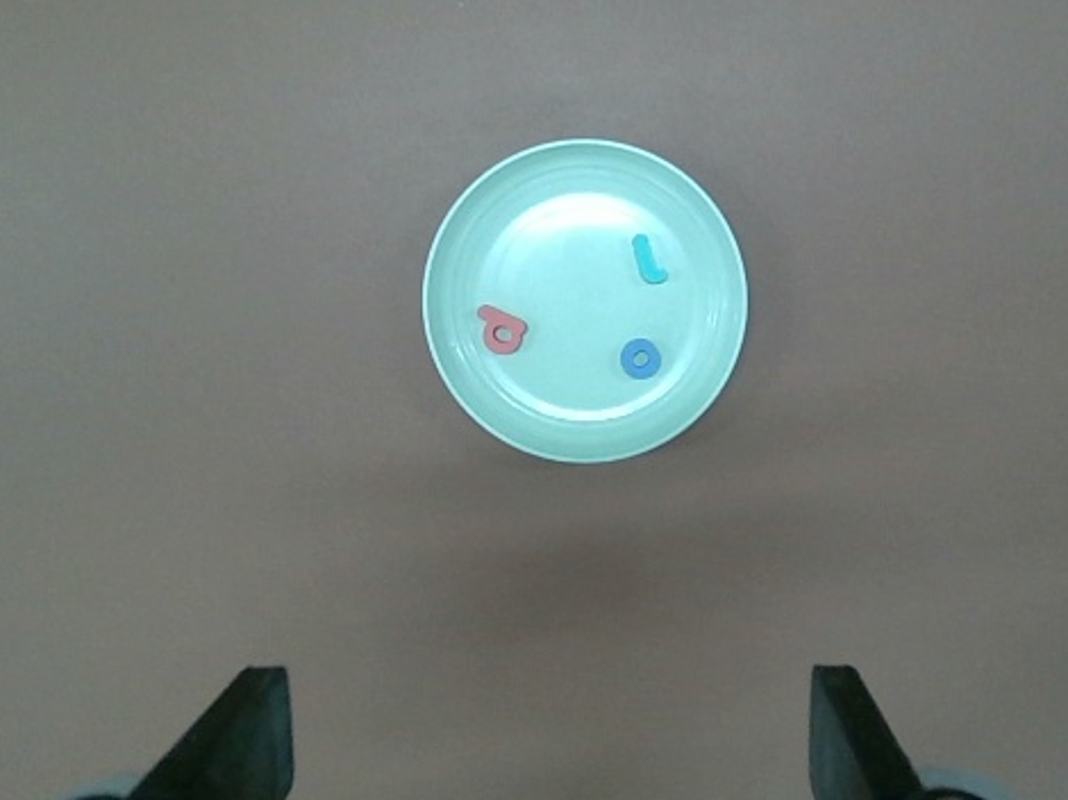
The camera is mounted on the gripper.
Query: teleop here, will the green plate at pixel <585, 303> fit between the pads at 15 centimetres open?
Result: No
